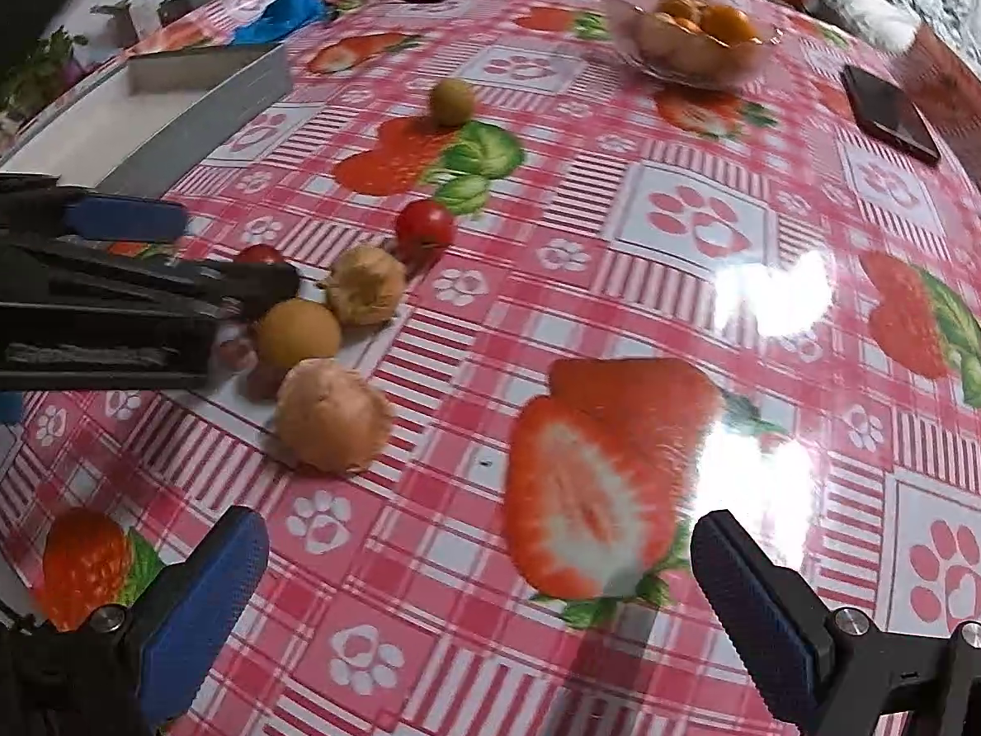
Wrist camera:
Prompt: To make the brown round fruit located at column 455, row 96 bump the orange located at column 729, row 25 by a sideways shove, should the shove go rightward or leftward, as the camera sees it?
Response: Rightward

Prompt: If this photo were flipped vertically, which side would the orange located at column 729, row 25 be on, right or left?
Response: Right

